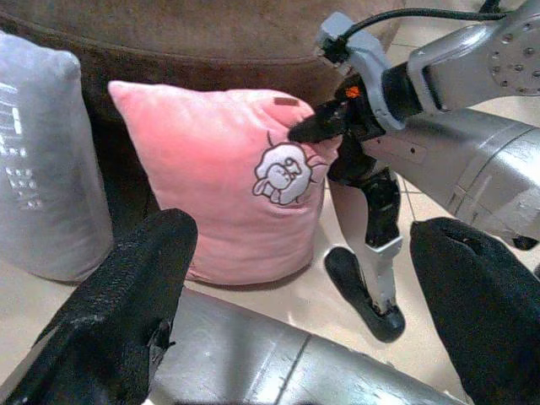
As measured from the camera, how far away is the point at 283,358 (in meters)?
0.16

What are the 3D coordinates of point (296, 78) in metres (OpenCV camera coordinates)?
(0.030, -0.164, 0.454)

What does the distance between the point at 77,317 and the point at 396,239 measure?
1.764 ft

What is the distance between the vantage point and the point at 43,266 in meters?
0.53

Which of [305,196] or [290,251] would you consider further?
[290,251]

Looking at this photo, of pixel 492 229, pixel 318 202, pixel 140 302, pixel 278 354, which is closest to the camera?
pixel 140 302

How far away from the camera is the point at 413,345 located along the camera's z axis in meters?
0.65

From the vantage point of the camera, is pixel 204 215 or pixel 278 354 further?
pixel 204 215

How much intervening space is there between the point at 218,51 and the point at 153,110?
0.341ft

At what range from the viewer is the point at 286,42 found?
0.40 meters

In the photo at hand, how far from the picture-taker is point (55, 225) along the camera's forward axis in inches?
17.31

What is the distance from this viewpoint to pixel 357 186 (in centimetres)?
48.9

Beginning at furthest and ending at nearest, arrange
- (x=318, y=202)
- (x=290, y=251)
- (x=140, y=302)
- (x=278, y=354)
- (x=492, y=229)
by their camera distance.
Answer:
(x=290, y=251)
(x=318, y=202)
(x=492, y=229)
(x=278, y=354)
(x=140, y=302)

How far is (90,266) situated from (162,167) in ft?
0.79

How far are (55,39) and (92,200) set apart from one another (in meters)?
0.20

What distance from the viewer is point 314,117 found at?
0.37 m

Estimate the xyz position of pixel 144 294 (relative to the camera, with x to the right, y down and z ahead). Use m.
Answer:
(-0.025, 0.018, 0.068)

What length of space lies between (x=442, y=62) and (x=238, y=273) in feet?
1.51

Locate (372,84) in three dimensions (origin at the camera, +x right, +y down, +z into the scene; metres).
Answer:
(0.088, -0.104, 0.303)

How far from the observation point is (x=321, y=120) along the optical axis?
357 millimetres

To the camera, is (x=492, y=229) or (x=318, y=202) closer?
(x=492, y=229)

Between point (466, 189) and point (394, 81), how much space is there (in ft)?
0.38

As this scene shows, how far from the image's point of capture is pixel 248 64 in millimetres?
419
